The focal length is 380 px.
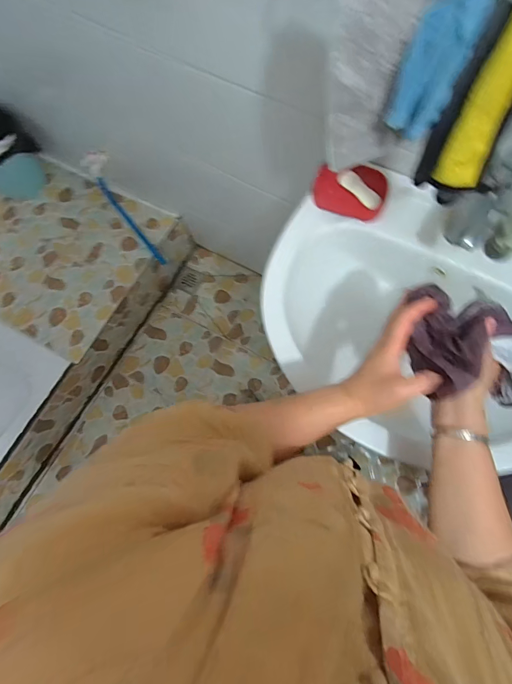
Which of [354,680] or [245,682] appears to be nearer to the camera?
[245,682]

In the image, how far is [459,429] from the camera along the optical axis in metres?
0.421

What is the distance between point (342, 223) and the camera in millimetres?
681

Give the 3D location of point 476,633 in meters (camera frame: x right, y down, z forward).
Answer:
(0.135, 0.176, 0.236)

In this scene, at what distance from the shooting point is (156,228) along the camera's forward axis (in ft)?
4.609

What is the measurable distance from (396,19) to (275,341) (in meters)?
0.423

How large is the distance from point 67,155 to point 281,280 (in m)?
1.258

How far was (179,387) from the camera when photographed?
58.06 inches

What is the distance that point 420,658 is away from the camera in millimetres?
209

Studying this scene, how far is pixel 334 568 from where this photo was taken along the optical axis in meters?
0.229

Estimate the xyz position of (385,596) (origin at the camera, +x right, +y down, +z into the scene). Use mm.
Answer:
(79, 151, 235)

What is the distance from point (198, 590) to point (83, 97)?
1.601 metres

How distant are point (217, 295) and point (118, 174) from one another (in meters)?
0.621

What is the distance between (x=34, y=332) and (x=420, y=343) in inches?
54.07

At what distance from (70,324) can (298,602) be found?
54.75 inches

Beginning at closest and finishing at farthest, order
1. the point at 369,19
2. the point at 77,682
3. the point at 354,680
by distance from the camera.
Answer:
1. the point at 77,682
2. the point at 354,680
3. the point at 369,19

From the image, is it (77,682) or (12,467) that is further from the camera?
(12,467)

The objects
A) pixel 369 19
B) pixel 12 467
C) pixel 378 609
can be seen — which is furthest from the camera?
pixel 12 467

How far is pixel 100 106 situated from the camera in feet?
4.335

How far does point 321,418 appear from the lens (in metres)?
0.422

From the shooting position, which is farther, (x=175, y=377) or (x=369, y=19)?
(x=175, y=377)

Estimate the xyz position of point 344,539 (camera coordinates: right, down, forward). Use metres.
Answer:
(0.060, 0.130, 0.259)

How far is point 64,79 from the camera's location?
4.154 feet
